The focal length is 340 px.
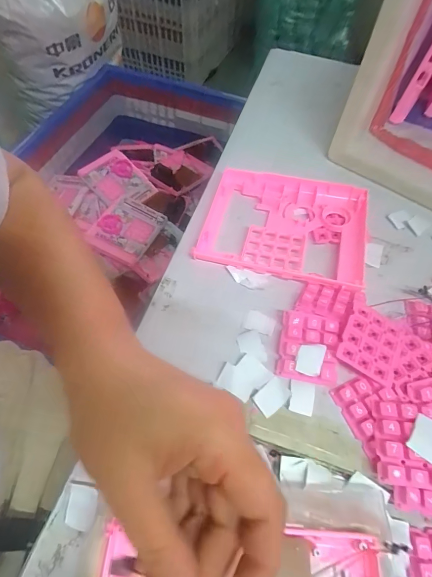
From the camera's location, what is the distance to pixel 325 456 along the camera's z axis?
261 millimetres

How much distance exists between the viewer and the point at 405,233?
15.14 inches

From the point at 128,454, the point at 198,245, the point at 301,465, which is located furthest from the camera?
the point at 198,245

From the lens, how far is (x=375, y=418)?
268mm

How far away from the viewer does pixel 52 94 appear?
95.5 cm

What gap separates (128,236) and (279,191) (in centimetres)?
47.1

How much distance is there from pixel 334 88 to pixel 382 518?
60.0 cm

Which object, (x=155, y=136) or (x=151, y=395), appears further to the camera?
(x=155, y=136)

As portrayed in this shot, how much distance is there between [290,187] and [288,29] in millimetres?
1687

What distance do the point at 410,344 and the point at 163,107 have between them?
3.246ft

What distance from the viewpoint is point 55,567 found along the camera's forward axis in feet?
0.753

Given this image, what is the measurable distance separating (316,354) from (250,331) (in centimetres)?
6.0

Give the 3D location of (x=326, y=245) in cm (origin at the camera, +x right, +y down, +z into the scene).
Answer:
(11.8, -4.6, 36.7)

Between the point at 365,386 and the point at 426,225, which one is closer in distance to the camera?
the point at 365,386

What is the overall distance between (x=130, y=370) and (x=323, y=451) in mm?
176

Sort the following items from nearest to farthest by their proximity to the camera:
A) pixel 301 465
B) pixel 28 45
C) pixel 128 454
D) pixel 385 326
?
pixel 128 454 → pixel 301 465 → pixel 385 326 → pixel 28 45

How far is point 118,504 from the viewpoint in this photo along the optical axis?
149 mm

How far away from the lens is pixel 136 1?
1419mm

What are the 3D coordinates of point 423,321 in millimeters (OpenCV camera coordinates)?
(190, 31, 314)

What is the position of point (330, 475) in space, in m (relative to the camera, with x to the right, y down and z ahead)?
(0.087, 0.142, 0.259)

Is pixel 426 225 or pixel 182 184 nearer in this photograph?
pixel 426 225

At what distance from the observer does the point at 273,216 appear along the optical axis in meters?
0.383

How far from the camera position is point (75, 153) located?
1.131m
